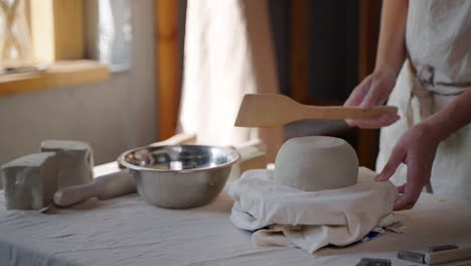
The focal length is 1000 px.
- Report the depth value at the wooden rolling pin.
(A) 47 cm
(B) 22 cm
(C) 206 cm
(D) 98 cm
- C
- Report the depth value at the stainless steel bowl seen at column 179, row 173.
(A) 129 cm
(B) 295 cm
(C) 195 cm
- C
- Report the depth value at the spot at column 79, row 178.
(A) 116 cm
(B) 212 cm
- B
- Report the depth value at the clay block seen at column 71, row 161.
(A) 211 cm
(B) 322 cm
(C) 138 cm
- A
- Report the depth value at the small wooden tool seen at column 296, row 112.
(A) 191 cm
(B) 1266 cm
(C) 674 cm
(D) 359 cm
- A
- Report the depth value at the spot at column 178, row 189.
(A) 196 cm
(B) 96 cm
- A
